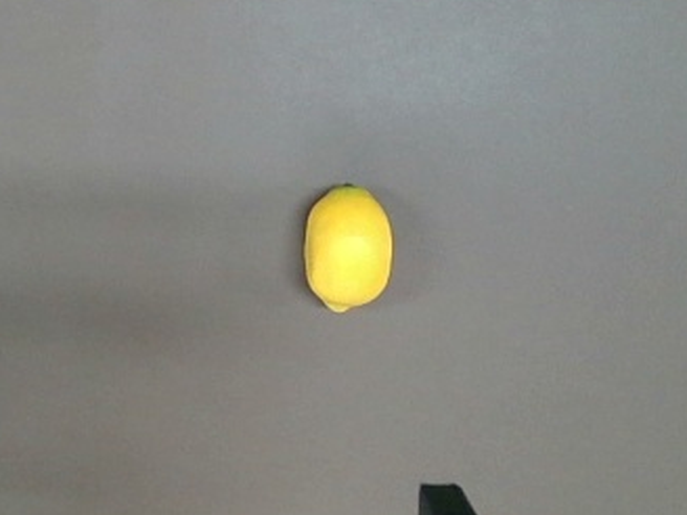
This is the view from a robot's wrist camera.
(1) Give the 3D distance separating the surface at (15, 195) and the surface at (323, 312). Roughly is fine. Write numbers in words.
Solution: Two hundred fifty-two millimetres
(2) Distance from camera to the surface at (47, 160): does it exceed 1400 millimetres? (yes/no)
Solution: No
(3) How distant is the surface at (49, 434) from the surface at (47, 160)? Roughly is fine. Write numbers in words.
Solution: Two hundred nineteen millimetres
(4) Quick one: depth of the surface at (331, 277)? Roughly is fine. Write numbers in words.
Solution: Five hundred sixty-seven millimetres
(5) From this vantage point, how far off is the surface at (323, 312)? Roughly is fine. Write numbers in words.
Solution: Six hundred thirty-one millimetres
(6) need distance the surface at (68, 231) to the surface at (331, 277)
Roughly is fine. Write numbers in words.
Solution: Two hundred seven millimetres
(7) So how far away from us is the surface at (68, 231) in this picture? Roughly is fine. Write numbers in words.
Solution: Six hundred millimetres
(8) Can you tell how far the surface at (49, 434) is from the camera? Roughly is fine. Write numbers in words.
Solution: Six hundred twenty-nine millimetres
